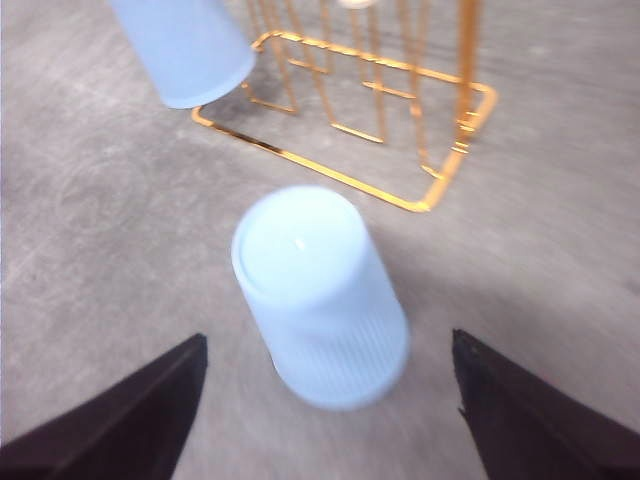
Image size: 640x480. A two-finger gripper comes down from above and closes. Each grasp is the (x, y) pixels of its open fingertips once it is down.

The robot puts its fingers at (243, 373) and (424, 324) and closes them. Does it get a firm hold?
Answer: No

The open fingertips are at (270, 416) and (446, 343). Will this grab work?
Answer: No

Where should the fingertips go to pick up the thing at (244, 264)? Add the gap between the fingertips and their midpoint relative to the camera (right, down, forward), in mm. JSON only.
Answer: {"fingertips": [[237, 331], [398, 255]], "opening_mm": 80, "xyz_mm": [-4, 24, 204]}

